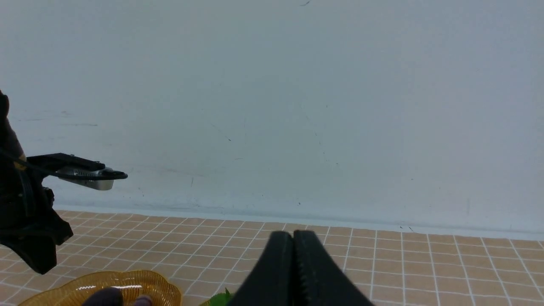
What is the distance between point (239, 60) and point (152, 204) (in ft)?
1.397

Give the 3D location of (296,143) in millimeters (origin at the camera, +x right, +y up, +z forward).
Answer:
(49, 29, 802)

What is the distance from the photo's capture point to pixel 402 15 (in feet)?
2.218

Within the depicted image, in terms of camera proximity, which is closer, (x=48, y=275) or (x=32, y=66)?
(x=48, y=275)

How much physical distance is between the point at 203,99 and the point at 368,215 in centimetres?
43.0

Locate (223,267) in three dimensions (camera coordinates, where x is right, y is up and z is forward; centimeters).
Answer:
(-9.2, -20.5, 71.6)

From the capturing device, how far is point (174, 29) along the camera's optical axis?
773 millimetres

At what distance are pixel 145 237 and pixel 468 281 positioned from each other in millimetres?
832

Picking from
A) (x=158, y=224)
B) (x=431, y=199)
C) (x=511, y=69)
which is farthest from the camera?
(x=158, y=224)

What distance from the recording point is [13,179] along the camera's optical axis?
422 millimetres

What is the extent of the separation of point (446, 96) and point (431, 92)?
27 mm

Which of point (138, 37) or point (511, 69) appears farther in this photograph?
point (138, 37)

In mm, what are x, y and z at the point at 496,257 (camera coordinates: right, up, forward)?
(404, -182, 698)

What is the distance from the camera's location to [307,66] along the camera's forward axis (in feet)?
2.428

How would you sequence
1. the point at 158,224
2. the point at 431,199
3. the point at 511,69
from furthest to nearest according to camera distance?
the point at 158,224
the point at 431,199
the point at 511,69

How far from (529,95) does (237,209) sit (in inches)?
24.41

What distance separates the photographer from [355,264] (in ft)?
2.299

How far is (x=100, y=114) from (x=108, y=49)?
14.7 cm

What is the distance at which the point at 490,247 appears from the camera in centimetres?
73.5

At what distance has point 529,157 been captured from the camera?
70.7 centimetres

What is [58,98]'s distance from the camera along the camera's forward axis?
88.7 centimetres

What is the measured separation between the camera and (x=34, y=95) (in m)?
0.899

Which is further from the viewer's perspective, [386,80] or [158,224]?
[158,224]
